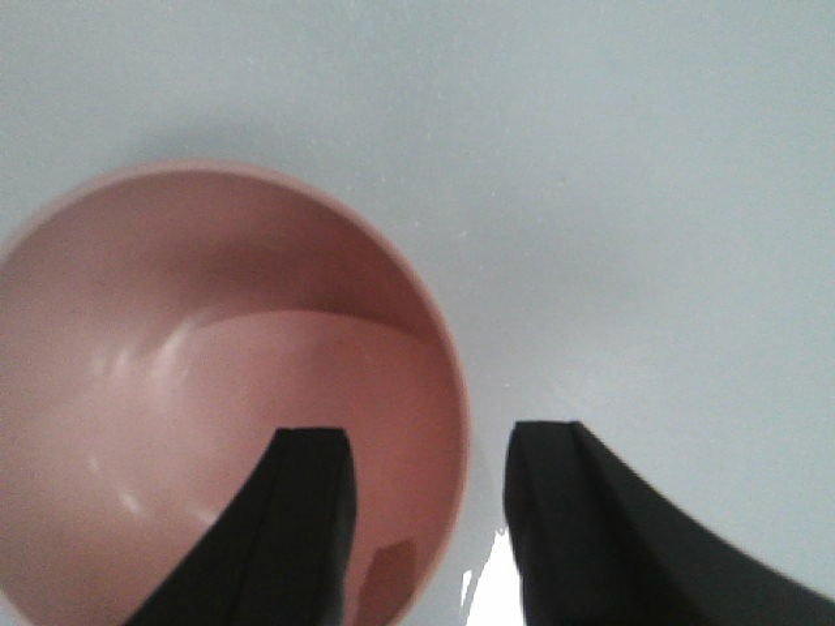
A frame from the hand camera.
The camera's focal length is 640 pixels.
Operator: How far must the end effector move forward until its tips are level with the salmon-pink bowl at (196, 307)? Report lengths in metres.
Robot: roughly 0.085 m
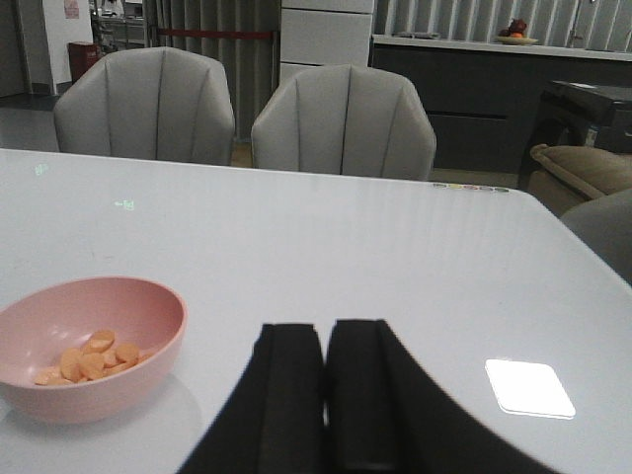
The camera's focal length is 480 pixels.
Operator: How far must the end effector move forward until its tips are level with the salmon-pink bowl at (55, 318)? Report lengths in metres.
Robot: roughly 0.226 m
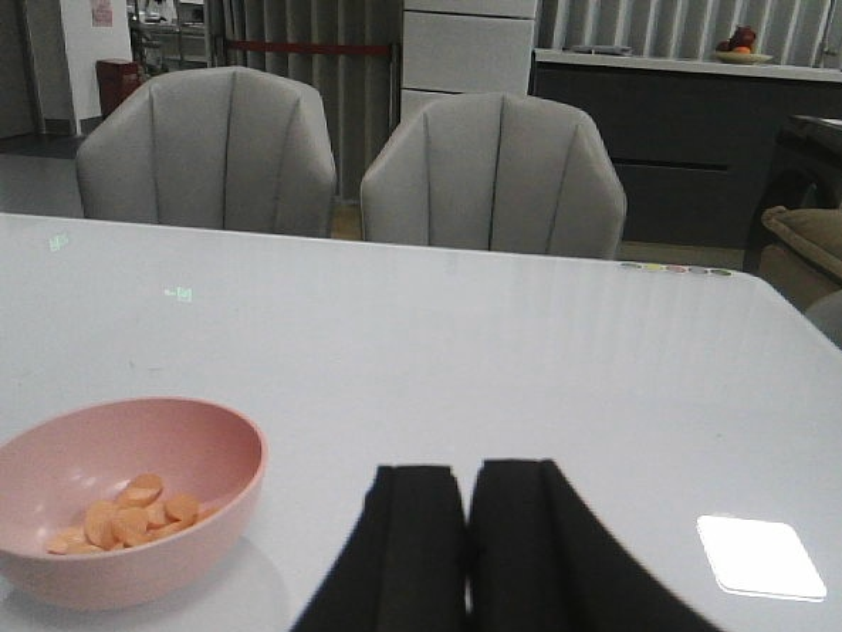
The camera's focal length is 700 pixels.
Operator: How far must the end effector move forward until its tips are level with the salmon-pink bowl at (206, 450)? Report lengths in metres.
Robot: roughly 0.247 m
